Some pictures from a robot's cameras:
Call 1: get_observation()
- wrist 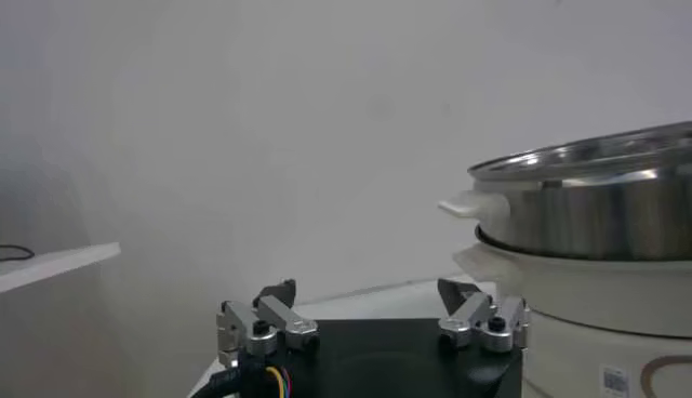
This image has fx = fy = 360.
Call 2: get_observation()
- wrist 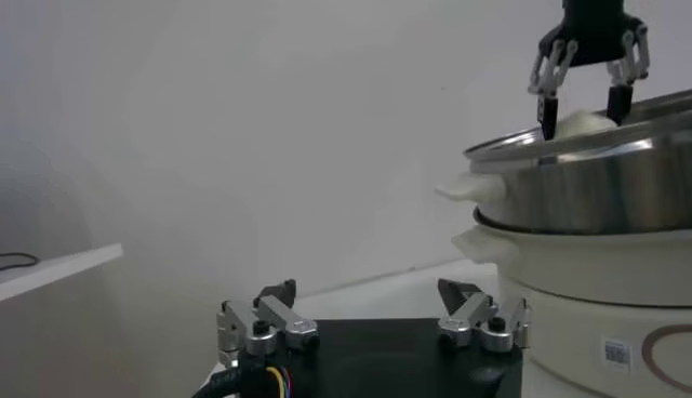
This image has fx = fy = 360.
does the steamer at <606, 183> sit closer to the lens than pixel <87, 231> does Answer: Yes.
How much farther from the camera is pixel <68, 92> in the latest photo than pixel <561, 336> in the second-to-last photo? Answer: 15.1 in.
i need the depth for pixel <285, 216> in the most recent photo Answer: Approximately 27.6 in.
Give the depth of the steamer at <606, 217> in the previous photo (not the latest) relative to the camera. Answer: Approximately 9.6 in.
